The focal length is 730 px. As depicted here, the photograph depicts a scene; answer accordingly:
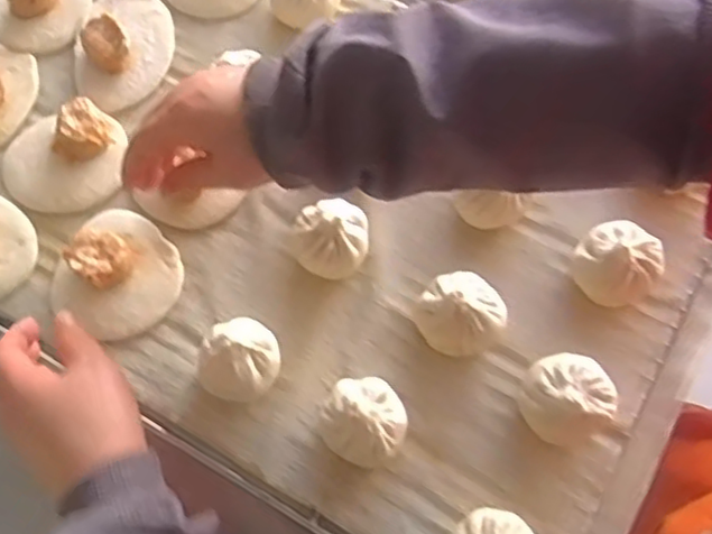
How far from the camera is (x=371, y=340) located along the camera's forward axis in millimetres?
513

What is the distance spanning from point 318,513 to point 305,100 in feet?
0.86

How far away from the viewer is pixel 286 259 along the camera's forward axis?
532 mm

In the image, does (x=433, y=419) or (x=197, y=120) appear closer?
(x=197, y=120)

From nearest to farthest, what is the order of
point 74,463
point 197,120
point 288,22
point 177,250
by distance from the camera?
point 74,463
point 197,120
point 177,250
point 288,22

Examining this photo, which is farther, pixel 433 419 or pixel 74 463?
pixel 433 419

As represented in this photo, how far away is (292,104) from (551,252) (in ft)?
0.81

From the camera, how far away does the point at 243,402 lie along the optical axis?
1.609ft

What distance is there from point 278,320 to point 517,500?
0.20 meters

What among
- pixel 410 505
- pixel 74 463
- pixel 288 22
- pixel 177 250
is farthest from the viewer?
pixel 288 22

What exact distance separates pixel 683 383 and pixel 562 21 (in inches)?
10.93

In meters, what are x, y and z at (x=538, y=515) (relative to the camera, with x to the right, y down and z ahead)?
(0.115, 0.157, 0.472)

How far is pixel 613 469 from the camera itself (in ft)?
1.59

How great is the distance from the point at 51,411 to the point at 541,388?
292 millimetres

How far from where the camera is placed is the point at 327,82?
1.212ft

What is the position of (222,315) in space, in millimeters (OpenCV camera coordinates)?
(-95, 35, 515)

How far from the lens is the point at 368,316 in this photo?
20.40 inches

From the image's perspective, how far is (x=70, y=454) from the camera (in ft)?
1.16

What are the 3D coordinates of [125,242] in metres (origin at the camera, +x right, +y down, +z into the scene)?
(-0.167, -0.017, 0.517)

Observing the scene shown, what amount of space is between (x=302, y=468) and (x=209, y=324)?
120 millimetres

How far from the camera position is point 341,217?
0.50m

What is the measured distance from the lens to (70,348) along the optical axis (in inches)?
15.41

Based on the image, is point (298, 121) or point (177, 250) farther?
point (177, 250)
